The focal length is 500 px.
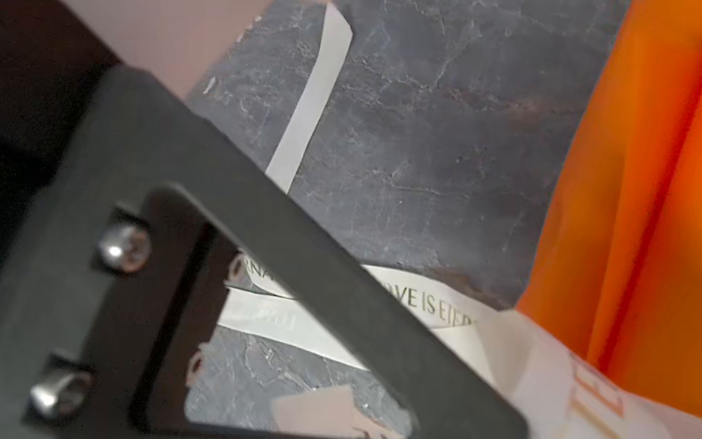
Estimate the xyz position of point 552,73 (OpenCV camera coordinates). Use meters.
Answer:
(0.111, -0.076, 0.292)

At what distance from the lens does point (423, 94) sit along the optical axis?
32.7 centimetres

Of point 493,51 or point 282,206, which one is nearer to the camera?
point 282,206

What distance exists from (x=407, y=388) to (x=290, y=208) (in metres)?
0.029

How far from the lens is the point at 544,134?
0.923 feet

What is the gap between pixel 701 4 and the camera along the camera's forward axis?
181 millimetres

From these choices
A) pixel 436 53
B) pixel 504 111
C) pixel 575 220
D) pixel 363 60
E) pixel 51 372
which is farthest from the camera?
pixel 363 60

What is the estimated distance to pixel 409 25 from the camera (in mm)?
352

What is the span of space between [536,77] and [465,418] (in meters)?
0.261

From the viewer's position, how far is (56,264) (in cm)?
6.9

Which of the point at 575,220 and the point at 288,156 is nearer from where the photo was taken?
the point at 575,220

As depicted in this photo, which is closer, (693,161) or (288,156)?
(693,161)

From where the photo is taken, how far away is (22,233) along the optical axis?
0.070 meters

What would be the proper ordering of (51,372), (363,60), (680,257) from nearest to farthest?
(51,372)
(680,257)
(363,60)

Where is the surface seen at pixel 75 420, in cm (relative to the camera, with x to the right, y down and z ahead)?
(-4.1, 2.8, 7.0)

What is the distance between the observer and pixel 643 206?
0.173m

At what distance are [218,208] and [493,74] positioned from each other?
0.269m

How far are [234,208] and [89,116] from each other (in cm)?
2.6

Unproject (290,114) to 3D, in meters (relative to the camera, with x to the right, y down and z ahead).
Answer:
(-0.047, -0.074, 0.375)

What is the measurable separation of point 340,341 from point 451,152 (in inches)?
9.61

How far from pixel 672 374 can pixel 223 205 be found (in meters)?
0.133

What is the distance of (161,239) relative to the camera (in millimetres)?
78

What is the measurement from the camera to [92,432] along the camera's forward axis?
7.4cm
